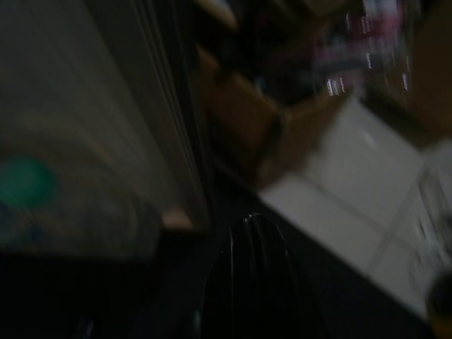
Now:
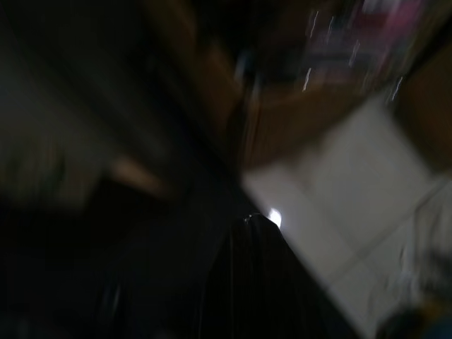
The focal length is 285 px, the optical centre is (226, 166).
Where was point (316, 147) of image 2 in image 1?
[316, 152]
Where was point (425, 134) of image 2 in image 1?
[403, 118]
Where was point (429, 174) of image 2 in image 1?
[416, 151]
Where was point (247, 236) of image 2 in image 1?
on the gripper
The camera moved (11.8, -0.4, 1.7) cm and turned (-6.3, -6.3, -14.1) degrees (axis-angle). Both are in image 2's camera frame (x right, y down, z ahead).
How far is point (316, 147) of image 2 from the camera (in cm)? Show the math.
Same point in image 1: (316, 152)
Lens distortion: small
Corrected for the turn = (316, 152) rotated by (6.3, 6.3, 14.1) degrees = (357, 147)
Shift in x = 357 - 316 = 41 px
Pixels from centre = 357 - 226 = 131 px
Depth = (focal length × move right - pixels from centre × move ahead) / shift = (285 × 11.8 - 131 × 1.7) / 41 = (3363 - 222.7) / 41 = 3140.3 / 41 = 76.6 cm
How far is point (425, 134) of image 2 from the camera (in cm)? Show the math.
Same point in image 1: (403, 118)
Lens distortion: small
Corrected for the turn = (403, 118) rotated by (6.3, 6.3, 14.1) degrees = (465, 134)
Shift in x = 465 - 425 = 40 px
Pixels from centre = 465 - 226 = 239 px
Depth = (focal length × move right - pixels from centre × move ahead) / shift = (285 × 11.8 - 239 × 1.7) / 40 = (3363 - 406.3) / 40 = 2956.7 / 40 = 73.9 cm
